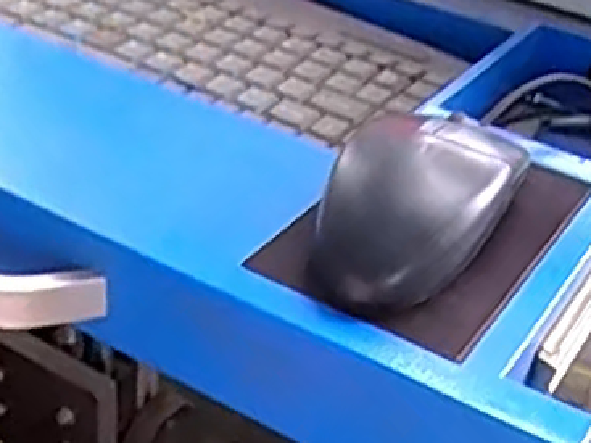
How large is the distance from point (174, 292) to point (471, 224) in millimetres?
100

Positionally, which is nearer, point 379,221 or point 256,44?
point 379,221

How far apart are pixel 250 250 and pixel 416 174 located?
2.43 inches

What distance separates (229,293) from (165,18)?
0.823 feet

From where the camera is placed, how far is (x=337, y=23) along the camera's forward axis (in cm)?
54.1

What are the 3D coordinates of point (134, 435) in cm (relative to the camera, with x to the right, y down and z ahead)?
(-10.5, 14.0, 69.1)

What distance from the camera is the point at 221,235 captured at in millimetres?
349

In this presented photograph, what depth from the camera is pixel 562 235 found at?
361 millimetres

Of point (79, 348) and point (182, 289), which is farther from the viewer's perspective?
point (79, 348)

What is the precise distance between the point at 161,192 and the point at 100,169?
0.093ft

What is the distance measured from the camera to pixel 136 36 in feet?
1.705

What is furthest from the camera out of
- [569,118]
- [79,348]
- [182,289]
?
[79,348]

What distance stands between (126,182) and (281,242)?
0.212ft

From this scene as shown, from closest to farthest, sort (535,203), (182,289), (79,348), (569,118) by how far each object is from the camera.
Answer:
(182,289) → (535,203) → (569,118) → (79,348)

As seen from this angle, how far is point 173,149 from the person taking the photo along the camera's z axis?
1.288 ft

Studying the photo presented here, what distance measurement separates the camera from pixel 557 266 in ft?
1.142

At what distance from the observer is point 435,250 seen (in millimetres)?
315

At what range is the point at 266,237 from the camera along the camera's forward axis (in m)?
0.352

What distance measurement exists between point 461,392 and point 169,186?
0.446ft

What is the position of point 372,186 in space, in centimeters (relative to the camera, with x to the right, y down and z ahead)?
(2.6, -1.2, 33.5)

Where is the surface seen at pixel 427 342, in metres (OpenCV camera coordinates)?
(0.040, 0.037, 0.308)

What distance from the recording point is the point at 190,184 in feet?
1.230
